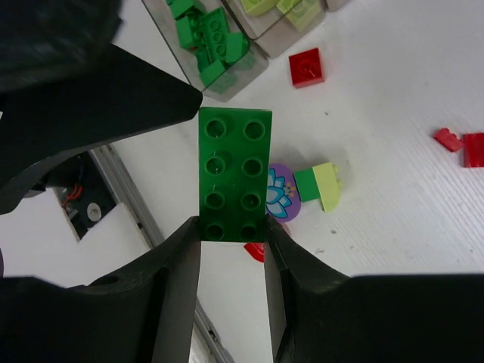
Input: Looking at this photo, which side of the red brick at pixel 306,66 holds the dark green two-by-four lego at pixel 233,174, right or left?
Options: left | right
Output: left
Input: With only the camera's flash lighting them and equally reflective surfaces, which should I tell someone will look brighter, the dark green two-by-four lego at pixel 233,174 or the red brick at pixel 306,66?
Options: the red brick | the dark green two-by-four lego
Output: the dark green two-by-four lego
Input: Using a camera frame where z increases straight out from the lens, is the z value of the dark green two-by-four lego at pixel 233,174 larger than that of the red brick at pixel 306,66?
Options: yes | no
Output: no
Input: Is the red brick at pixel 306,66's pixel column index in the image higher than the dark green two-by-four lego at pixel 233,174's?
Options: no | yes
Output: yes
